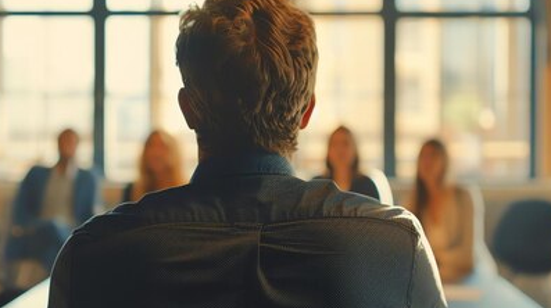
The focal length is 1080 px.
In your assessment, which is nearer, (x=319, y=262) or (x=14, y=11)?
(x=319, y=262)

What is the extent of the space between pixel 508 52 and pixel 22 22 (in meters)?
4.06

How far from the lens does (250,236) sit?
1489 millimetres

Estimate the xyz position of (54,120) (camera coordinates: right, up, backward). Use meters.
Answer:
(-1.85, 0.29, -9.01)

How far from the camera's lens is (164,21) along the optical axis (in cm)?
895

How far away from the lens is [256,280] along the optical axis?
4.82 ft

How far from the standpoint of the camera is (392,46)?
8.91m

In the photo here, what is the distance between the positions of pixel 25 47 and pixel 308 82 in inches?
305

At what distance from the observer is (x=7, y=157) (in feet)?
29.5

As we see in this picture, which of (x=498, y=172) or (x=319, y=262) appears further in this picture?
(x=498, y=172)

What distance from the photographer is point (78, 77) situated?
8984mm

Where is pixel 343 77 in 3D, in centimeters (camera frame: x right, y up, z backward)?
(57, 65, -907)

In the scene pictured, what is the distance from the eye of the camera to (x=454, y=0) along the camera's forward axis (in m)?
8.97

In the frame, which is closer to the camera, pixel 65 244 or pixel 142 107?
pixel 65 244

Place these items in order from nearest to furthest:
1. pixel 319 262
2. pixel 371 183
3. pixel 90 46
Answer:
pixel 319 262 → pixel 371 183 → pixel 90 46

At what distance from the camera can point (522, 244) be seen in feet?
23.3

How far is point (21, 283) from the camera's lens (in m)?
7.36

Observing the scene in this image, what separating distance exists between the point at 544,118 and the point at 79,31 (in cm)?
392

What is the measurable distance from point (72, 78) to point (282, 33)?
7670 millimetres

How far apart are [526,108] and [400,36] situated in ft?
4.04

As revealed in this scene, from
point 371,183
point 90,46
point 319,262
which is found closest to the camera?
point 319,262

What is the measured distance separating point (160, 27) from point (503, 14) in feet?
9.31

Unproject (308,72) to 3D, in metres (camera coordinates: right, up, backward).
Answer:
(0.05, 0.12, -1.59)
